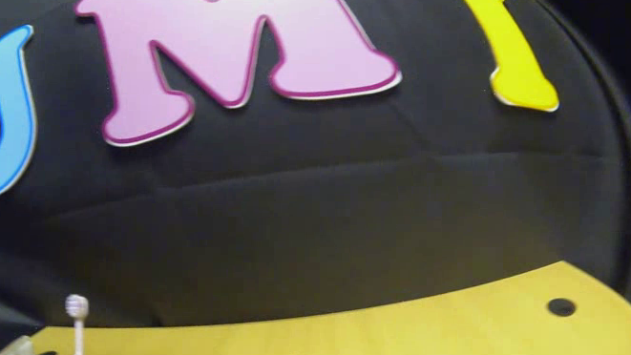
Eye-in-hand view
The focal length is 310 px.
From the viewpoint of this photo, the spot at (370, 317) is 402 millimeters away.
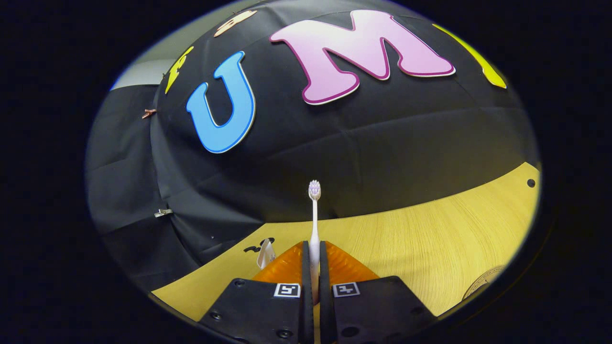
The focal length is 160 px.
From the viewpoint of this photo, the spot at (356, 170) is 332 millimeters away.
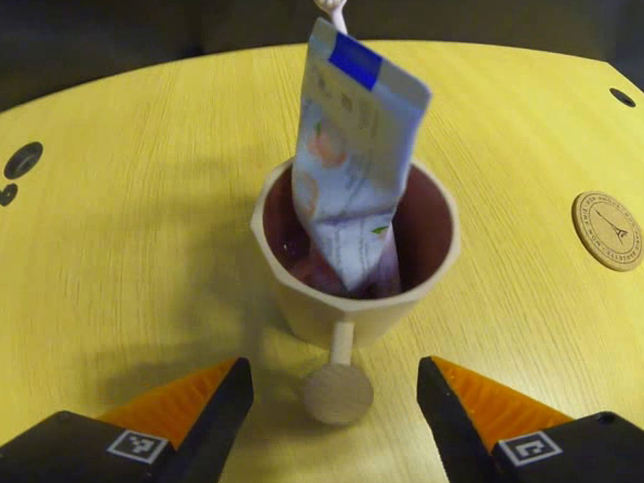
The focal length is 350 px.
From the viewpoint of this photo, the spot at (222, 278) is 210 millimeters away.
